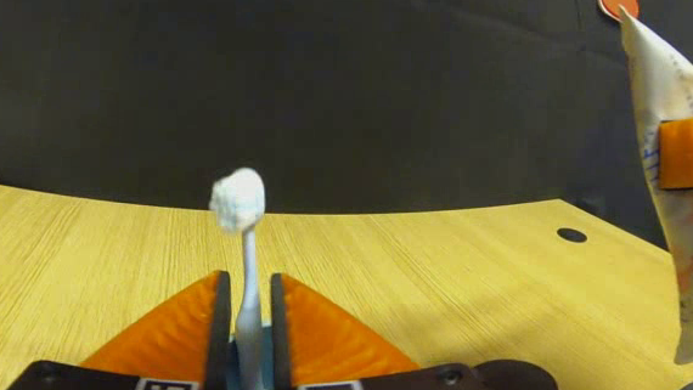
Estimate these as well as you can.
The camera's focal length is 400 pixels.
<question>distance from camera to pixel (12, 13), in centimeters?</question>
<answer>About 25.1 centimeters.</answer>
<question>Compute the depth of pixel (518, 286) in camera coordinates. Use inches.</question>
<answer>About 17.7 inches.</answer>
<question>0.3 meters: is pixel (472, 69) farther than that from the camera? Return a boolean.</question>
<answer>True</answer>
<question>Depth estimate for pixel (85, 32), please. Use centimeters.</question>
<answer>About 29.7 centimeters.</answer>
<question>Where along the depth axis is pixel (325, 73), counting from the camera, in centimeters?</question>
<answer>About 41.7 centimeters.</answer>
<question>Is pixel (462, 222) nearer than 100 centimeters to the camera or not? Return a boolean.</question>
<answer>True</answer>
